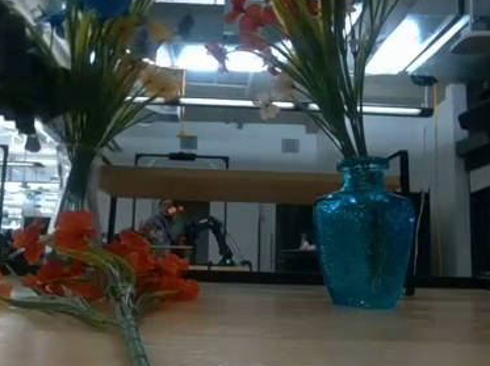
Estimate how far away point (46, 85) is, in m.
0.416
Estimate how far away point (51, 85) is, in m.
0.418
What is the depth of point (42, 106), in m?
0.396
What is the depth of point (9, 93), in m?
0.346
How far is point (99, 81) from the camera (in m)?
0.441
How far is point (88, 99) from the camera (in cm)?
43.6
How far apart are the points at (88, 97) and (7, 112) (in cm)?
7.7
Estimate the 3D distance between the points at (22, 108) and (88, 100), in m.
0.065
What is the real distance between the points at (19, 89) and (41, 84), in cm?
5.8
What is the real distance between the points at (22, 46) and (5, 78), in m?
0.029
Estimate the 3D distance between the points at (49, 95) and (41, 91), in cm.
1.8
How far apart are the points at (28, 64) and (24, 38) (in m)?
0.021
